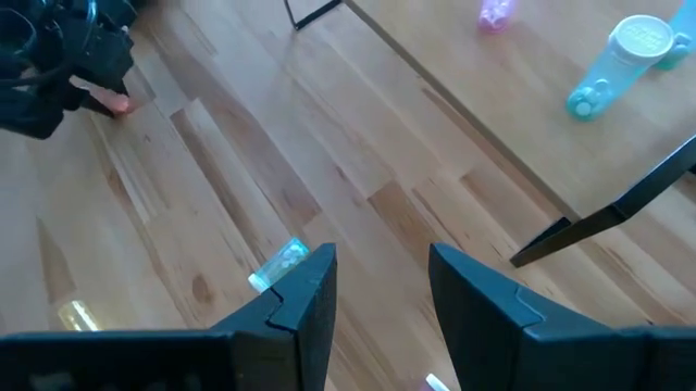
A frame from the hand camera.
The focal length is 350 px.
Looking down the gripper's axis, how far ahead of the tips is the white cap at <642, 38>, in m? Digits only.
0.10
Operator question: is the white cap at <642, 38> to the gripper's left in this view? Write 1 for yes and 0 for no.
0
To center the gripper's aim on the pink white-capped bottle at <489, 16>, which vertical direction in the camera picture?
up
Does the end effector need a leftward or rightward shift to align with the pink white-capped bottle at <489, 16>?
right
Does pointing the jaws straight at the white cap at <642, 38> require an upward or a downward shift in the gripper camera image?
up
